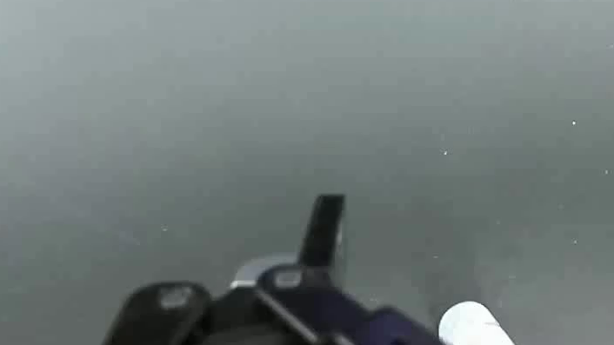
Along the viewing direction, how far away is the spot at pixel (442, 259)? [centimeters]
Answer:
about 56.5 centimeters
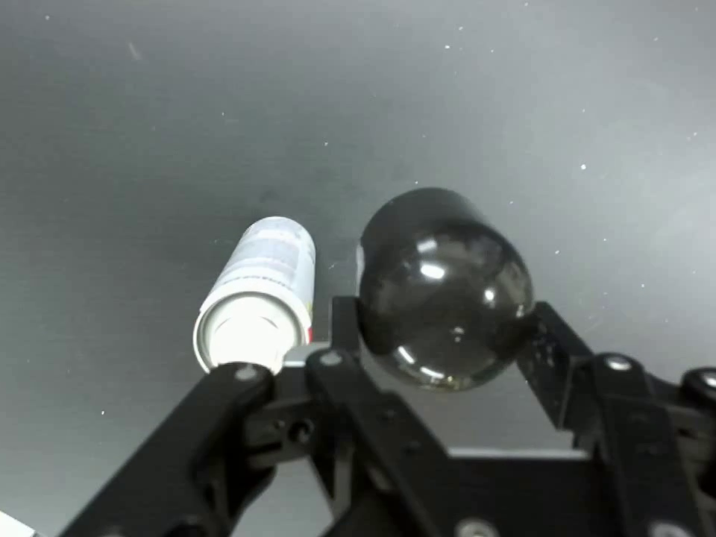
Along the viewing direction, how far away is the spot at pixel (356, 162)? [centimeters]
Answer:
about 36.3 centimeters
